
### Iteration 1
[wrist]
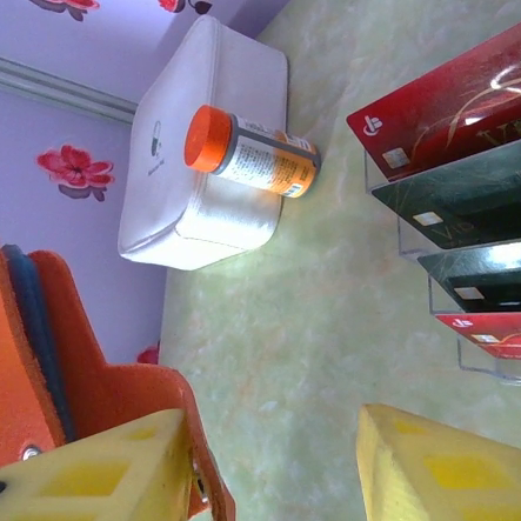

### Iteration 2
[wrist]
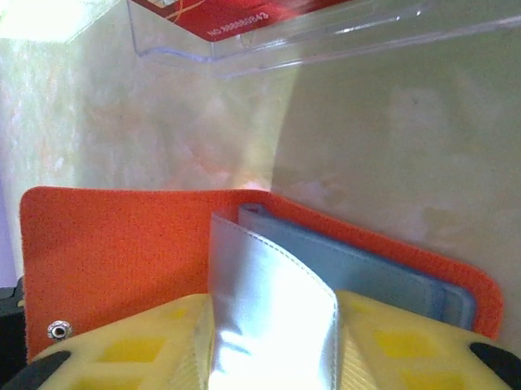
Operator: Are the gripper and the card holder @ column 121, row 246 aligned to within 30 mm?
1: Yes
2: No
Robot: 2
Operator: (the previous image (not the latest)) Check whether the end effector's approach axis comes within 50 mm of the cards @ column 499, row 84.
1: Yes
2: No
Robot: 2
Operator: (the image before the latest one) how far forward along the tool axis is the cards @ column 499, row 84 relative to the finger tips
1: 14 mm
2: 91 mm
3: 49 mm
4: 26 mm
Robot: 2
